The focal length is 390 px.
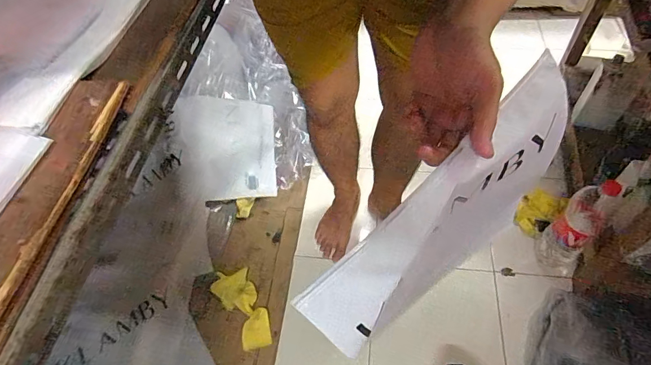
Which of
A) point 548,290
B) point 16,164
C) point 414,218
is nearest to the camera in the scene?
point 414,218

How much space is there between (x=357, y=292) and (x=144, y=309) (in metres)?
0.78

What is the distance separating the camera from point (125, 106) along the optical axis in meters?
0.42

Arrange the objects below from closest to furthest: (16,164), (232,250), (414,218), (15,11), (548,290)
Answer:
(414,218) → (16,164) → (15,11) → (548,290) → (232,250)

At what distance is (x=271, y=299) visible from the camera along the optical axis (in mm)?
966

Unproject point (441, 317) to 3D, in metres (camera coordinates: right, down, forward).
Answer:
(0.280, 0.323, 0.950)

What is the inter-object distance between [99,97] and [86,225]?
13.8cm

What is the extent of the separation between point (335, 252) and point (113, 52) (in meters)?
0.72

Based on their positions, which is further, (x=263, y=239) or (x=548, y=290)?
(x=263, y=239)

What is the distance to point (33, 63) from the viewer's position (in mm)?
444

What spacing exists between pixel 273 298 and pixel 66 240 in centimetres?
66.5

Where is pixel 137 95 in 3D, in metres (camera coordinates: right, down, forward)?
(-0.205, -0.096, 0.434)

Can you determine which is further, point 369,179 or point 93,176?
point 369,179

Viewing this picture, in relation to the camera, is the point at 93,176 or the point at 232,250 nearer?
the point at 93,176

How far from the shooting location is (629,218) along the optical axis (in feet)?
2.47

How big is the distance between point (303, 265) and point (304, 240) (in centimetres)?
6.9

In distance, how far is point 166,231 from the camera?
100.3cm

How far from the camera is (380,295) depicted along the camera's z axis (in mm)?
314

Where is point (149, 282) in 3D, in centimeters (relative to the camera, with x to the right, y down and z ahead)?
(-41.0, 23.3, 94.6)

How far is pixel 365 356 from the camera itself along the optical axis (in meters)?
0.90

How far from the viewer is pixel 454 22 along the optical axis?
308mm

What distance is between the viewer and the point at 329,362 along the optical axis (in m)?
0.91

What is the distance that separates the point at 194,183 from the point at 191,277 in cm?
24.5
